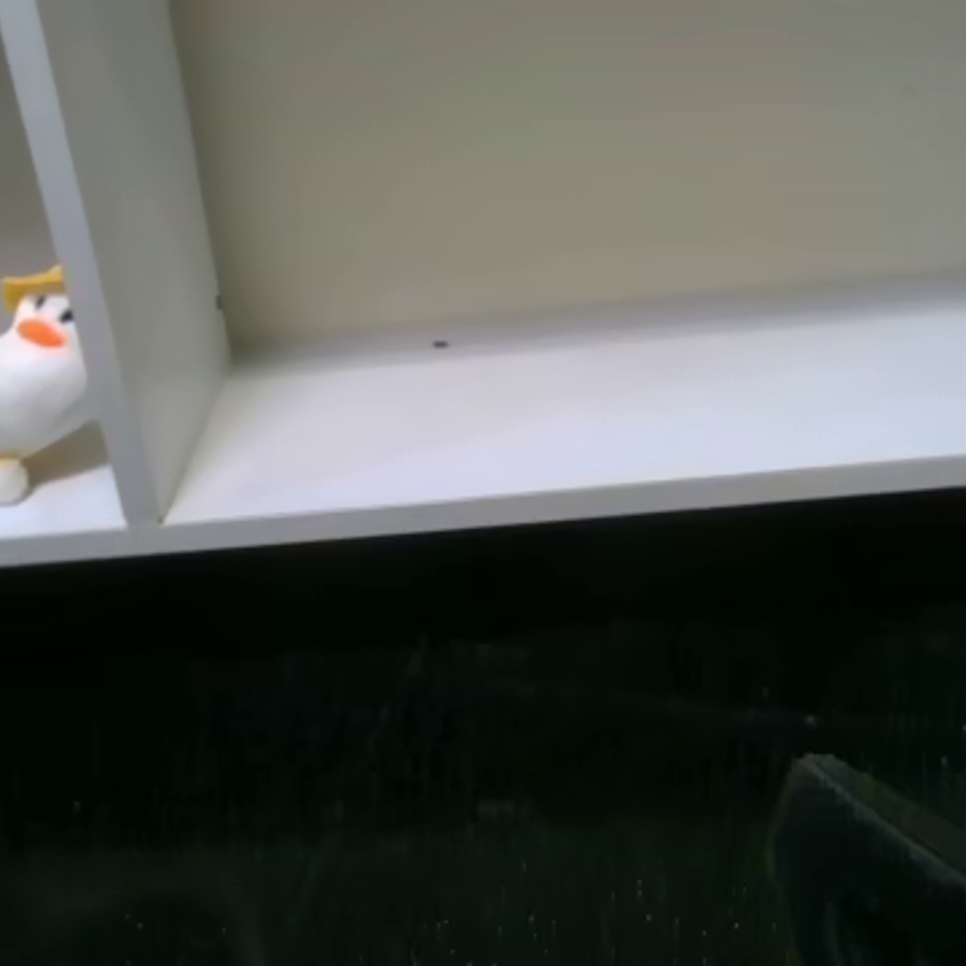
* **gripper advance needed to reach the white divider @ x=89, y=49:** 23.8 centimetres
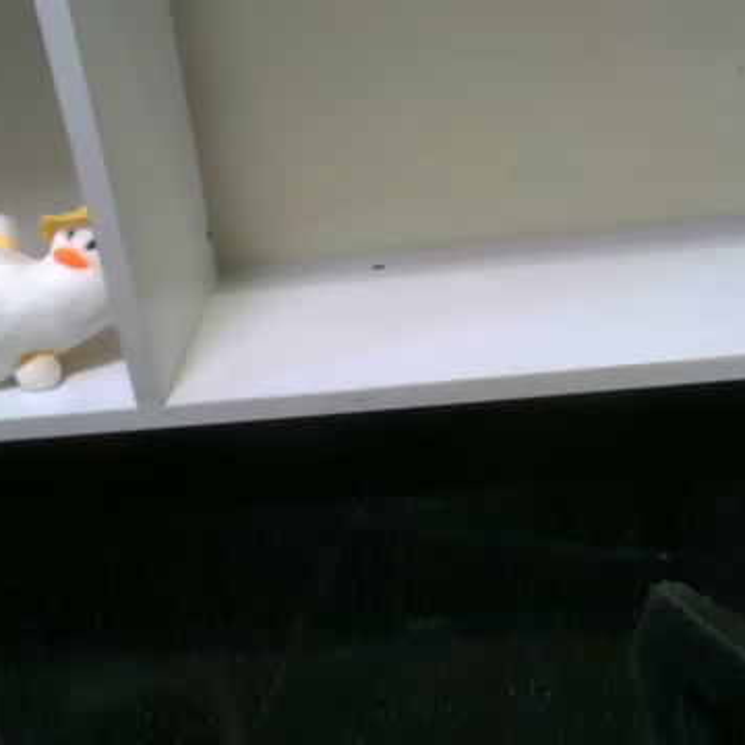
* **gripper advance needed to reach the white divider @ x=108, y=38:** 23.8 centimetres
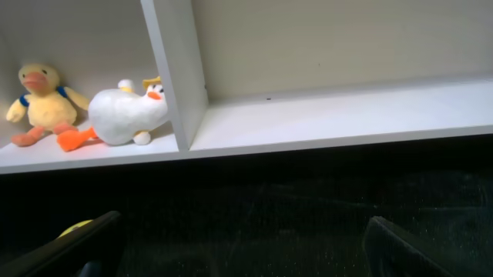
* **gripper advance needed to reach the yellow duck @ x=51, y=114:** 29.2 centimetres
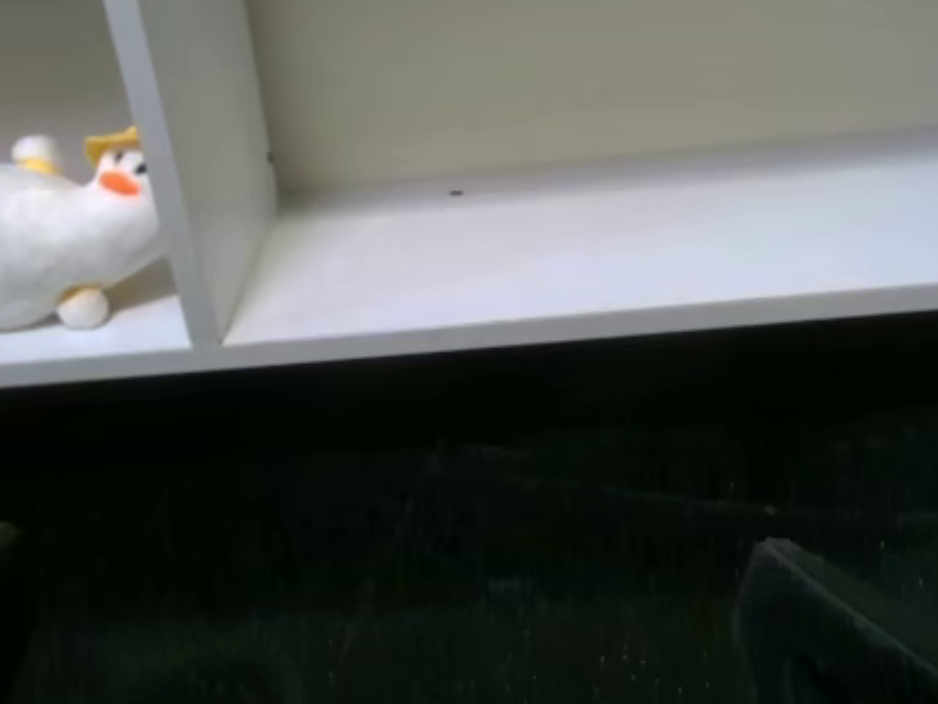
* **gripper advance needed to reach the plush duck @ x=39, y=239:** 22.0 centimetres
